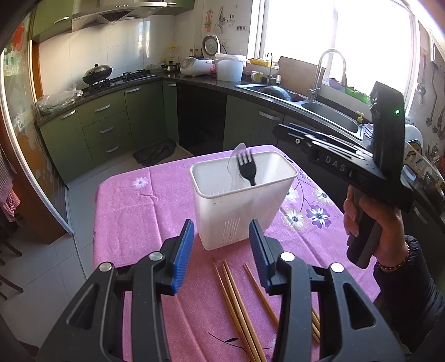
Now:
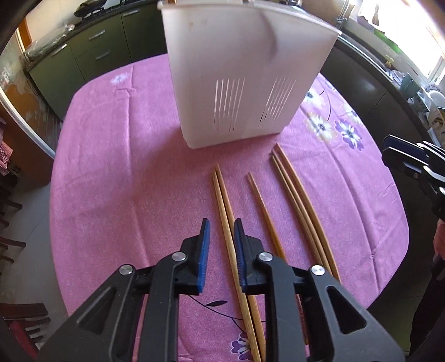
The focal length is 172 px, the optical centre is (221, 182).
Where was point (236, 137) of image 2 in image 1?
[235, 241]
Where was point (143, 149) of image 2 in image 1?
hidden
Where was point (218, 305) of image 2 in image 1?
[232, 340]
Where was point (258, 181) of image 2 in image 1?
[251, 267]
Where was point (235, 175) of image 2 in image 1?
[236, 265]
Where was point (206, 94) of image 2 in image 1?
[219, 227]
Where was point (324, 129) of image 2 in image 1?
[297, 220]
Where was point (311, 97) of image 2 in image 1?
[288, 193]
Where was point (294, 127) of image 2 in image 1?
[274, 225]
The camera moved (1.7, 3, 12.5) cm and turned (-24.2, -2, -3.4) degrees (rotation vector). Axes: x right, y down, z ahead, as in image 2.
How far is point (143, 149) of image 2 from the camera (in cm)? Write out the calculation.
Same point in image 1: hidden, so can't triangulate
Depth by eye ≈ 19.5 cm
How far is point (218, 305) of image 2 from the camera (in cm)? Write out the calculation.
Same point in image 1: (232, 340)
Lens distortion: too large to triangulate
Depth by eye ≈ 13.7 cm
